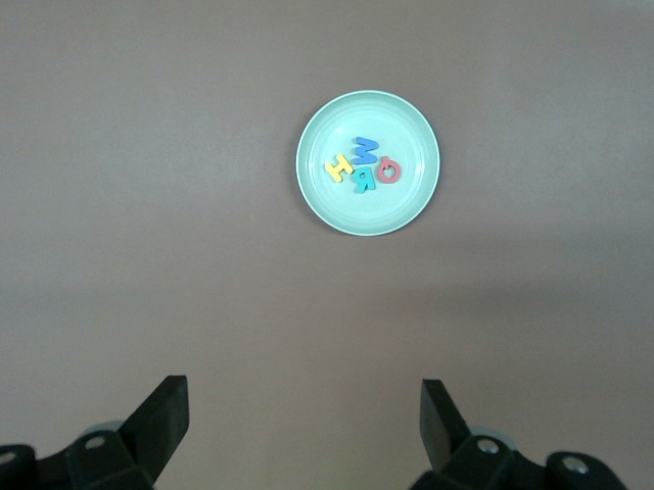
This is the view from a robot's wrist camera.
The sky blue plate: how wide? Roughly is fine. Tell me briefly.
Approximately 199 millimeters.

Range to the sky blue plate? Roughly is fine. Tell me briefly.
Maybe 560 millimeters.

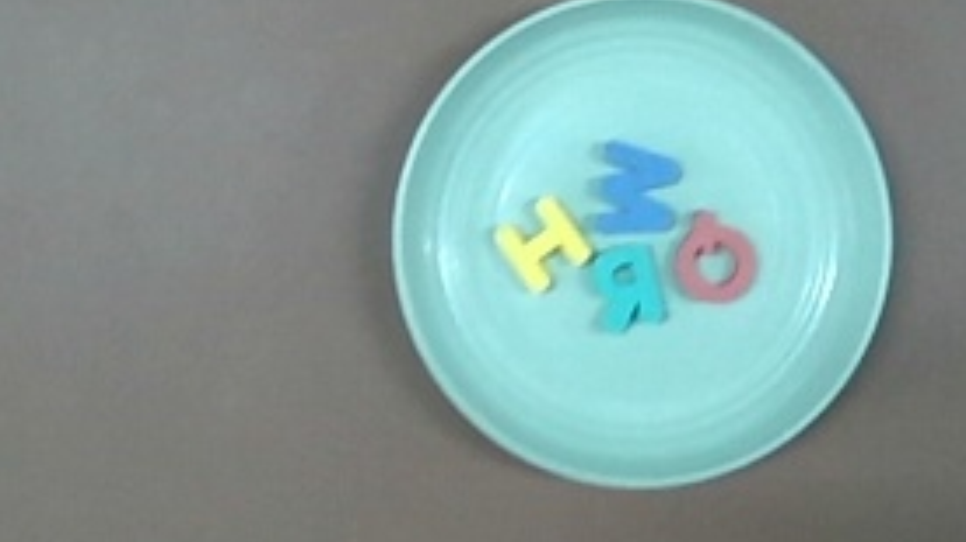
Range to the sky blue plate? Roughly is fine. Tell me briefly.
Maybe 566 millimeters.

